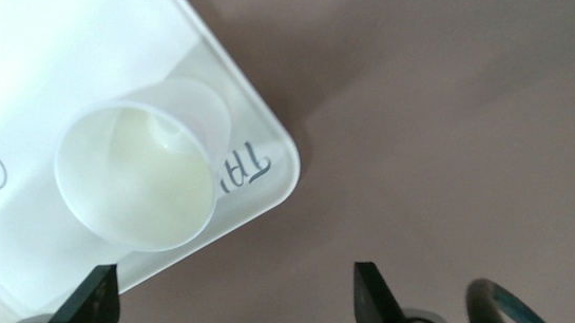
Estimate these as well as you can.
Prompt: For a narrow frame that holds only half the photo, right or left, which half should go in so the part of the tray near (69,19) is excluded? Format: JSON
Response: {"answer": "right"}

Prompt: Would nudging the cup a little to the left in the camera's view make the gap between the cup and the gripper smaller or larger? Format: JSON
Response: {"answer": "larger"}

